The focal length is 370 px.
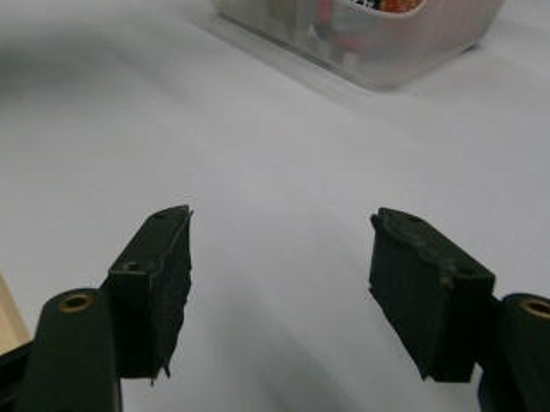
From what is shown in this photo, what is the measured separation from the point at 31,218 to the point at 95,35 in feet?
0.742

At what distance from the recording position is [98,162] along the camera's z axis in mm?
208

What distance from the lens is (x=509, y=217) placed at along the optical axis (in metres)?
0.182

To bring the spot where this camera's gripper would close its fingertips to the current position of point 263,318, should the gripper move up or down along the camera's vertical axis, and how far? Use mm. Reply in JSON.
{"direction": "down", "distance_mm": 37}

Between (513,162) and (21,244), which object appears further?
(513,162)

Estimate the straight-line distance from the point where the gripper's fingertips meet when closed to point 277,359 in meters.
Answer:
0.053

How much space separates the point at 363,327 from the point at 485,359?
0.074 meters

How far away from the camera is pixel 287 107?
0.244 m

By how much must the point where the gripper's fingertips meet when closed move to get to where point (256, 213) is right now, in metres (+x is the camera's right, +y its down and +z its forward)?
(-0.009, -0.003, 0.068)

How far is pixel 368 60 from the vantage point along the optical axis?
244 millimetres

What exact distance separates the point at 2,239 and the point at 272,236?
0.129m

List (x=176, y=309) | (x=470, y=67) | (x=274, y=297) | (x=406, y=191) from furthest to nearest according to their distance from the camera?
(x=470, y=67)
(x=406, y=191)
(x=274, y=297)
(x=176, y=309)

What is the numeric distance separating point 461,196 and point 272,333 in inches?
4.63

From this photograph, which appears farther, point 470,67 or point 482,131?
point 470,67

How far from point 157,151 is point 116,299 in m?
0.159

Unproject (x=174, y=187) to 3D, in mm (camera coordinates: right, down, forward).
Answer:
(-53, -9, 193)

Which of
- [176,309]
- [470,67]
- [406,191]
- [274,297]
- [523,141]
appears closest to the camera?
[176,309]

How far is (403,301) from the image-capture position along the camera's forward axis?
8.7cm

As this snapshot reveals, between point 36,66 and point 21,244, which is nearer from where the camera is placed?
point 21,244

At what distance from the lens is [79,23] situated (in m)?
0.348

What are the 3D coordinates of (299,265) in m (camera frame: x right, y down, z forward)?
(0.010, 0.025, 0.162)

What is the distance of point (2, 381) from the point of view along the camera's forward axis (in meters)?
0.059

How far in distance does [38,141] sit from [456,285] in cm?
24.1

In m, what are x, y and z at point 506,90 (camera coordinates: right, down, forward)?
(0.153, -0.077, 0.259)

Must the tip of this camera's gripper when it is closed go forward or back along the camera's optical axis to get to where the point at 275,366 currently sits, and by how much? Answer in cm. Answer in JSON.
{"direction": "forward", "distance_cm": 2.0}

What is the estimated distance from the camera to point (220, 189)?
0.631 ft

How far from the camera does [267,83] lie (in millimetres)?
264
